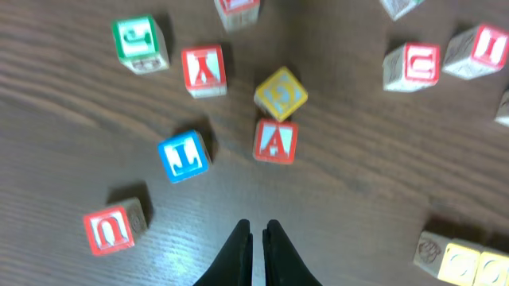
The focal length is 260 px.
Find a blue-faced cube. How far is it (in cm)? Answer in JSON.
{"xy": [183, 150], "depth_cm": 19.1}
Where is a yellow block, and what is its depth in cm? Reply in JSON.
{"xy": [458, 268], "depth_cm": 20.7}
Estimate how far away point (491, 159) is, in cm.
24.2
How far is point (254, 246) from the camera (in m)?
0.225
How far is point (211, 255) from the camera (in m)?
0.222
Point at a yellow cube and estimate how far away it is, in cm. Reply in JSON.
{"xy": [281, 94], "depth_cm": 19.7}
